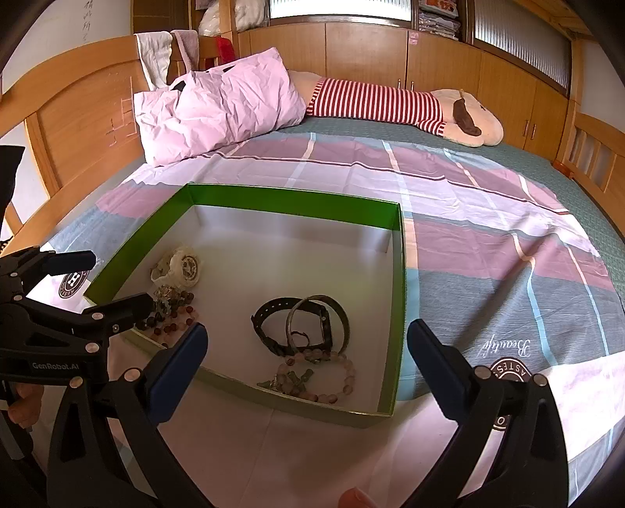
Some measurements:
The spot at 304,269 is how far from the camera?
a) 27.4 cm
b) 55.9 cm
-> a
